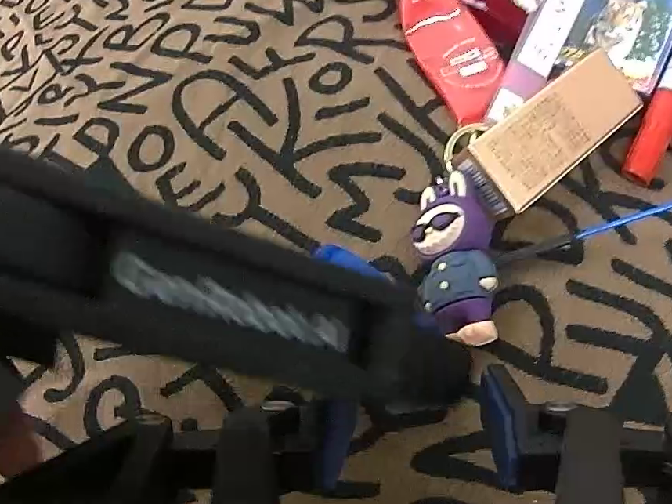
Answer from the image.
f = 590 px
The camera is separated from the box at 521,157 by 21.1 cm.
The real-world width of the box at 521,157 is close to 3.0 cm.
